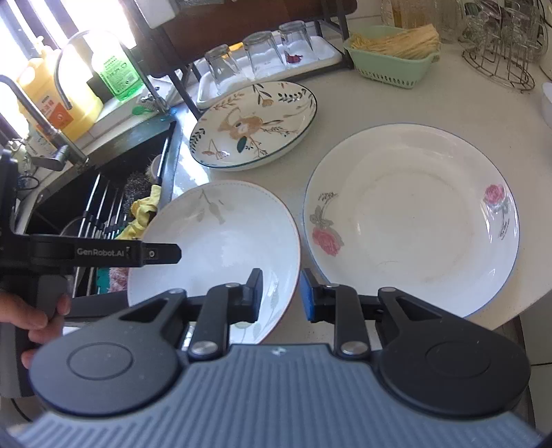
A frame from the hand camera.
So how far away from us is the spot at pixel (x=321, y=156) in this picture (inches)? Tell me briefly. Answer: Depth: 11.5 inches.
how far is the spot at pixel (x=321, y=156) from the spot at pixel (x=361, y=125) in real life
(Unit: inches) Answer in a sentence. Answer: It's about 2.9 inches.
Compute the depth of the spot at pixel (x=212, y=88) in camera coordinates. (Unit: inches) Tell me briefly. Answer: 18.3 inches, roughly.
How far apart, point to point, are the spot at pixel (x=366, y=63) and the spot at pixel (x=326, y=123) (inches)? Tell me briefly. Answer: About 4.8 inches apart.
So how far away from us is the spot at pixel (x=366, y=63) in this picture (inches)? Tell me briefly. Answer: Maybe 12.4 inches.
